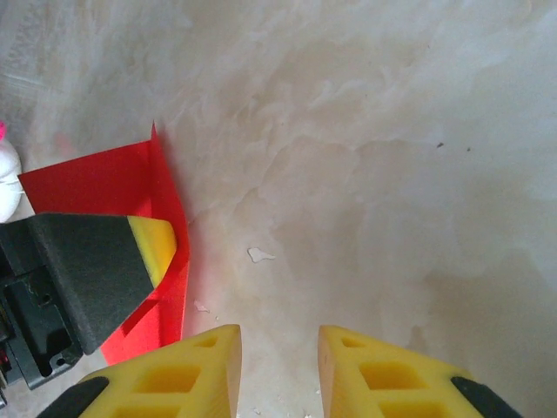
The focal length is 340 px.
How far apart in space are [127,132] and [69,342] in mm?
158

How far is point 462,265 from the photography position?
101 mm

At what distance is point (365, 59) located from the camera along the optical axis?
124 millimetres

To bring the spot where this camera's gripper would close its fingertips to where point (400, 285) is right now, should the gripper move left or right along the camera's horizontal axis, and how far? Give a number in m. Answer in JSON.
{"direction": "right", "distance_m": 0.040}

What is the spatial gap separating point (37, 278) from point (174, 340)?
8.4 cm

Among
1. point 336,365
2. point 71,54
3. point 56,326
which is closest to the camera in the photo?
point 336,365

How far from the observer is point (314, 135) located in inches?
5.43

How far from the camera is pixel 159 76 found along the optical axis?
0.724 ft

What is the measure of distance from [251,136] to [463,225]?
100mm

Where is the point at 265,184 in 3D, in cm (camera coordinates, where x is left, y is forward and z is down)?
(0.6, 15.5, -1.3)

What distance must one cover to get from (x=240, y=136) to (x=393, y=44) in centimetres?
7.9

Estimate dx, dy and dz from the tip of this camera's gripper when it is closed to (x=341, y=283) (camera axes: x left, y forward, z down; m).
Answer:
(-0.023, 0.034, -0.009)

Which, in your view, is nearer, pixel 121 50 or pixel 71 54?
pixel 121 50

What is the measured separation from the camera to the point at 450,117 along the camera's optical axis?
10.4 cm

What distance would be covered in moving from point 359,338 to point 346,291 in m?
0.046

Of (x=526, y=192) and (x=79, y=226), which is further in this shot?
(x=79, y=226)

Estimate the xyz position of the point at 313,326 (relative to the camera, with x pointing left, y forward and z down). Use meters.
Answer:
(-0.014, 0.135, 0.045)

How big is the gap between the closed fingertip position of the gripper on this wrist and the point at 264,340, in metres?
0.063

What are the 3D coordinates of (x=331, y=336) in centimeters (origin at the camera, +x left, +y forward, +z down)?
(-1.2, 8.1, 2.9)

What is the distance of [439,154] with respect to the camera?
106mm

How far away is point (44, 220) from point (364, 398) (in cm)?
13.1

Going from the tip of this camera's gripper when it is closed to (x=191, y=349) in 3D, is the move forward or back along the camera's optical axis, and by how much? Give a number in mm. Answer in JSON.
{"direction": "back", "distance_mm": 18}

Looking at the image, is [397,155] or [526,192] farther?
[397,155]

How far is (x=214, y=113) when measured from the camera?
181 mm

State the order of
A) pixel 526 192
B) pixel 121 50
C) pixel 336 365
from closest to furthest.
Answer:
pixel 336 365 < pixel 526 192 < pixel 121 50

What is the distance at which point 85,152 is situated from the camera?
301 mm

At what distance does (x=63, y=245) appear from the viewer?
13.4 centimetres
